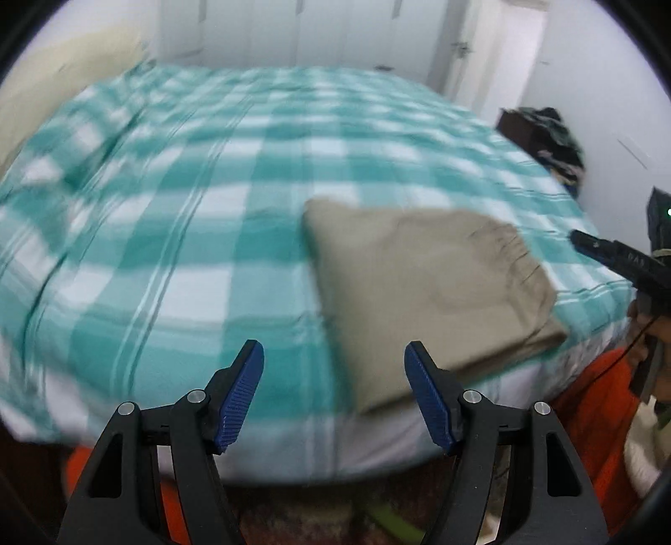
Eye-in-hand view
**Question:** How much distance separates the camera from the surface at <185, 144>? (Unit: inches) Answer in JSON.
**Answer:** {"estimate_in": 17.7}

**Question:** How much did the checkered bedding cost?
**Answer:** The photo can't show what the bedding cost.

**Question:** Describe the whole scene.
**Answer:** A bed with teal-and-white checkered bedding fills most of a white-walled room, and a folded tan garment lies on it. Two black gripper fingers with blue pads reach in from the bottom, and a hand holding a black device is visible at the right edge. White cabinet doors line the far wall, next to an open doorway.

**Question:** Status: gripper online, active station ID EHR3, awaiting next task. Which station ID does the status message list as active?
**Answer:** The active station ID is EHR3.

